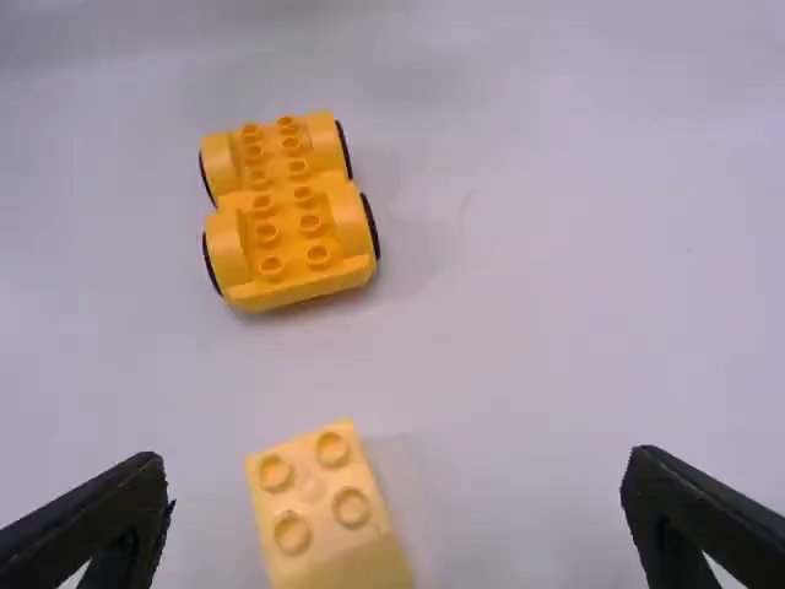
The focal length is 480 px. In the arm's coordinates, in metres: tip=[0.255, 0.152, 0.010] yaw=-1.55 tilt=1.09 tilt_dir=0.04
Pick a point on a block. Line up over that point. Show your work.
Block: pixel (321, 508)
Where the gripper would land: (406, 530)
Offset right in the picture ≈ -0.021 m
Offset up in the picture ≈ 0.001 m
Picture right, in the arm's axes = (cos(yaw), sin(yaw)) = (cos(-1.55), sin(-1.55)) = (0.021, -1.000)
Picture up, in the arm's axes = (-sin(yaw), cos(yaw)) = (1.000, 0.021)
Move = offset right * picture right + offset up * picture up = -0.021 * (0.021, -1.000) + 0.001 * (1.000, 0.021) = (0.001, 0.021) m
New position = tip + move = (0.255, 0.152) + (0.001, 0.021) = (0.256, 0.173) m
Length of the move = sqrt(0.001^2 + 0.021^2) = 0.021 m
Already lined up (within 0.02 m)? 0.021 >= 0.02, so no
